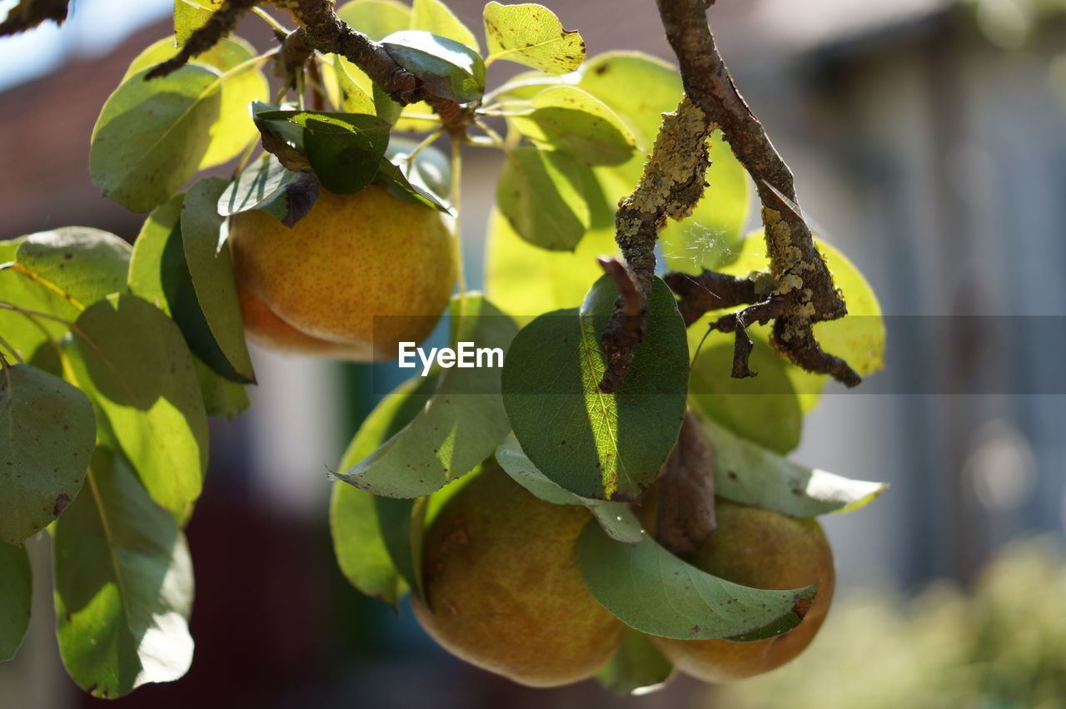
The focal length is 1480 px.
Can you estimate how wide the green pear at pixel (514, 584) actually is? Tell me briefly.
Answer: Somewhere near 6.7 cm.
Judging by the image, how wide do you think the yellow pear at pixel (345, 275) is? Tell me briefly.
Answer: Probably around 6.5 cm.
How wide is the green leaf at pixel (121, 584), for grasping purposes? Tell me briefly.
Answer: The green leaf at pixel (121, 584): about 4.1 cm.
So how far away from us is the yellow pear at pixel (345, 275) in this picture? Tell me briefly.
Answer: Estimated at 44.0 cm.
Tell me the actual length of the green leaf at pixel (121, 584). Tell me briefly.
Answer: Around 7.4 cm, longest side.
